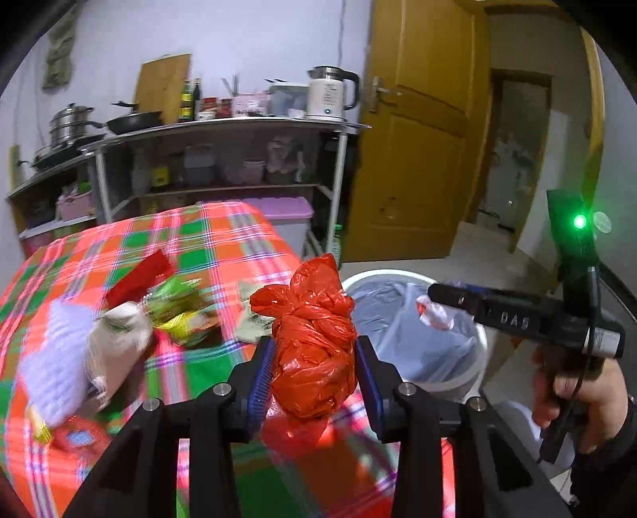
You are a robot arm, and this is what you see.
Determine whether point (365,456) is located at a distance greater than 0.083 m from the camera. True or false? True.
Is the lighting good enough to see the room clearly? Yes, the room is lit well enough to make out most things clearly.
What's the straight distance from the knotted red plastic bag at (315,347) over to point (391,144) in metres? A rough figure will do. 1.17
Give the depth of point (270,152) relative to the camera. Use metres. A rough figure will do. 1.00
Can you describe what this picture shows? A black gripper holds a tied plastic bag above a table with a checked cloth and some crumpled items, with a lined bin, kitchen shelves and an open door behind.
Find the depth of point (186,205). Use metres. A rough figure will do. 1.12
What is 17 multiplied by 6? It is 102
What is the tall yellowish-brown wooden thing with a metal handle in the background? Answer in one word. Door
